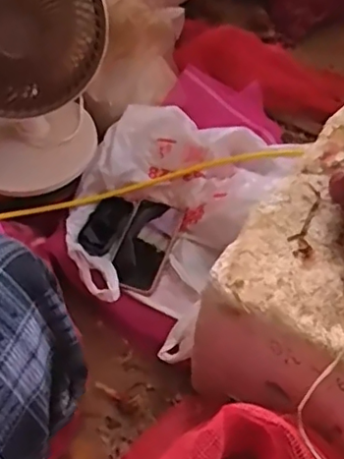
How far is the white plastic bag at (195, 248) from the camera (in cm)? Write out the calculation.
Edge pixels: (289, 145), (167, 363)
Physical size ~ 38.1 cm
Size in the image = sqrt((289 - 167)**2 + (363 - 145)**2) = 250 px
Focal length ~ 590 px
Distance from the camera = focal length * physical size / size in the image = 590 * 38.1 / 250 = 89.9 cm
